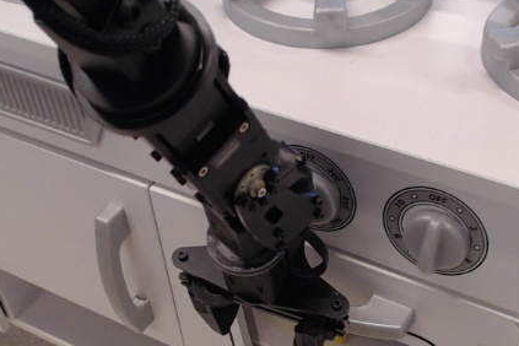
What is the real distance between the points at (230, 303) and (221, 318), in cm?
1.2
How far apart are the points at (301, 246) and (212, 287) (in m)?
0.057
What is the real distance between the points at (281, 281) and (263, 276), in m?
0.029
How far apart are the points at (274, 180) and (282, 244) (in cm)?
4.9
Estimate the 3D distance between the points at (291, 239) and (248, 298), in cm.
6.3
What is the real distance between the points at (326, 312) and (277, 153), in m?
0.092
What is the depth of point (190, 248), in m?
0.418
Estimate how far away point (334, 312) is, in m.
0.392
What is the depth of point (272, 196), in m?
0.311
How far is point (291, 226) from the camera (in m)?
0.341
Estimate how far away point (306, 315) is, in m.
0.412
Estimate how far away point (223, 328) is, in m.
0.458
